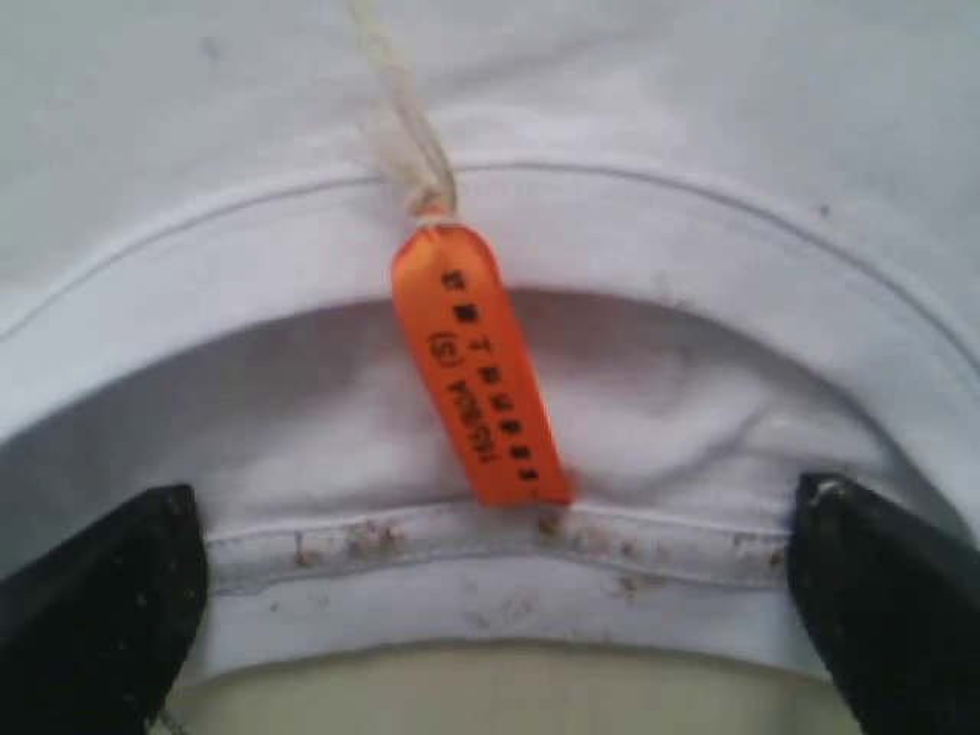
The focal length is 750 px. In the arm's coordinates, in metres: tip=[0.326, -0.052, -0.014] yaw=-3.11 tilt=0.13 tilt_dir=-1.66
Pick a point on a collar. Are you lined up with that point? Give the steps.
Collar: at (613, 215)
Where the gripper would land: (497, 525)
Error right in the image: about 0.017 m
Error up in the image: about 0.051 m
Image right, in the arm's axes = (cos(yaw), sin(yaw)) = (cos(-3.11), sin(-3.11)) = (-1.000, -0.032)
Image up, in the arm's axes = (-sin(yaw), cos(yaw)) = (0.032, -1.000)
Move = error right * image right + error up * image up = 0.017 * (-1.000, -0.032) + 0.051 * (0.032, -1.000) = (-0.015, -0.052) m
New position = tip + move = (0.326, -0.052) + (-0.015, -0.052) = (0.311, -0.104) m
Distance to move = sqrt((-0.015)^2 + (-0.052)^2) = 0.054 m
Lined up (within 0.02 m)? 0.054 >= 0.02, so no
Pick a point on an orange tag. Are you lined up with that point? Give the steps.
Orange tag: at (476, 369)
Where the gripper would land: (497, 525)
Error right in the image: about -0.004 m
Error up in the image: about 0.030 m
Image right, in the arm's axes = (cos(yaw), sin(yaw)) = (cos(-3.11), sin(-3.11)) = (-1.000, -0.032)
Image up, in the arm's axes = (-sin(yaw), cos(yaw)) = (0.032, -1.000)
Move = error right * image right + error up * image up = -0.004 * (-1.000, -0.032) + 0.030 * (0.032, -1.000) = (0.005, -0.030) m
New position = tip + move = (0.326, -0.052) + (0.005, -0.030) = (0.331, -0.082) m
Distance to move = sqrt(0.005^2 + (-0.030)^2) = 0.030 m
Lined up (within 0.02 m)? 0.030 >= 0.02, so no
